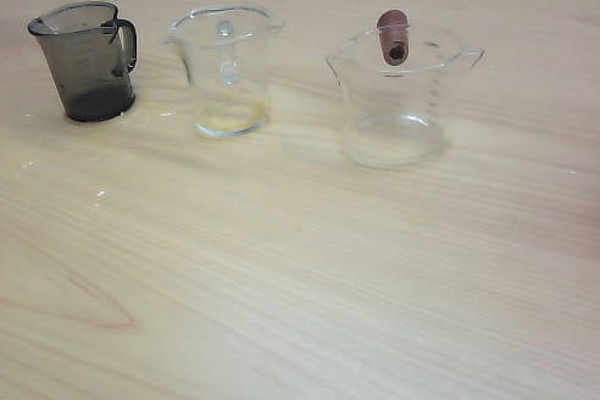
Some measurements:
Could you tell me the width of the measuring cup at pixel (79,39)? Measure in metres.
0.065 meters
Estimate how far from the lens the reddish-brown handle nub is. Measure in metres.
0.336 meters
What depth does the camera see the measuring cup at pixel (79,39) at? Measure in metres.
0.344 meters
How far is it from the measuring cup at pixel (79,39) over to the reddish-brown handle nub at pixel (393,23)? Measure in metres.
0.191 meters
